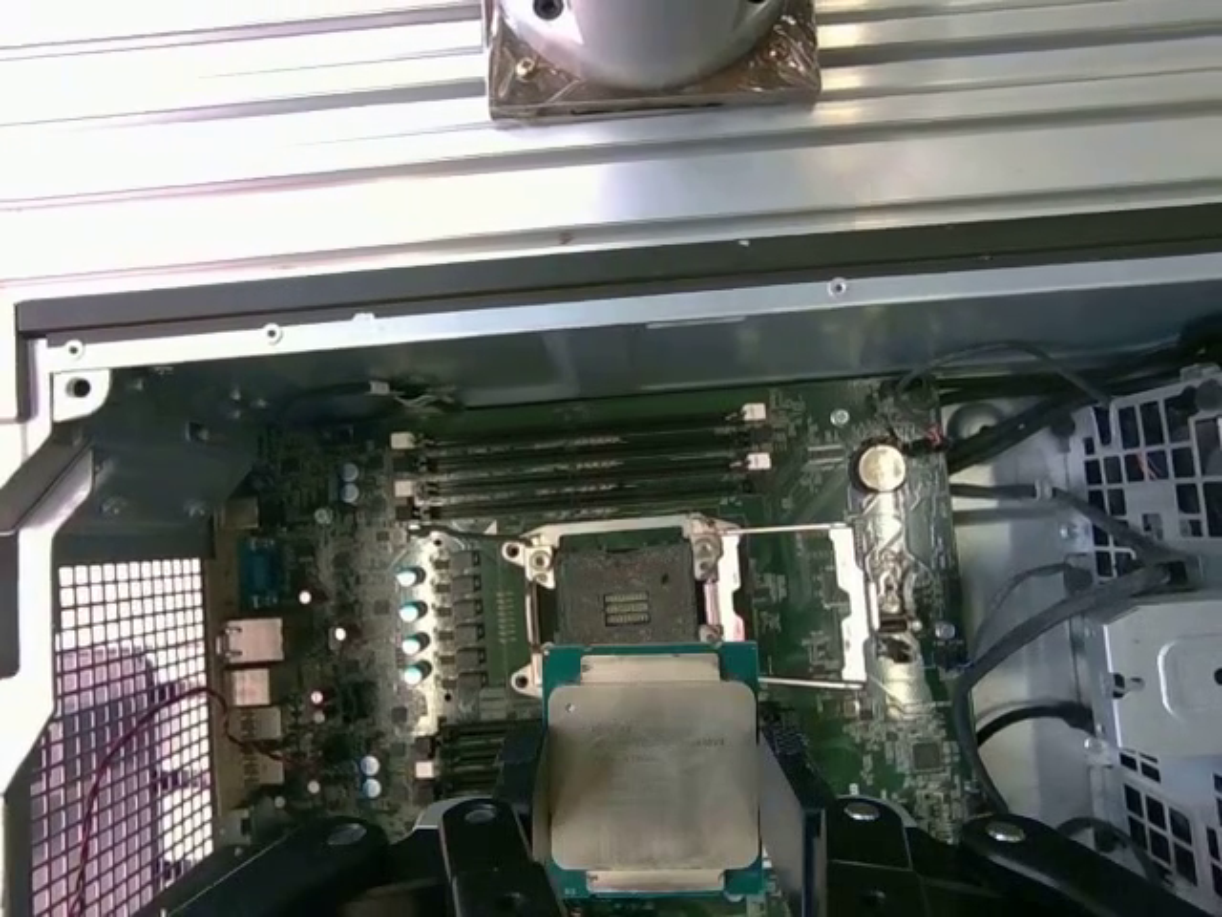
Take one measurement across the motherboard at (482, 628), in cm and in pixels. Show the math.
Real span: about 30.1 cm
Edge pixels: (225, 641), (959, 606)
Span in the image = sqrt((959 - 225)^2 + (641 - 606)^2) = 735 px
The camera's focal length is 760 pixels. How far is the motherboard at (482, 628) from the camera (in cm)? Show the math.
Distance = focal length * real span / span in the image = 760 * 30.1 / 735 = 31.1 cm
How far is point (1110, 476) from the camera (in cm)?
31.3
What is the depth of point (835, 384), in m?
0.329
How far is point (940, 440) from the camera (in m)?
0.322
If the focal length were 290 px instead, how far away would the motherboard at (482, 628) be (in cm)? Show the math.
Distance = focal length * real span / span in the image = 290 * 30.1 / 735 = 11.9 cm
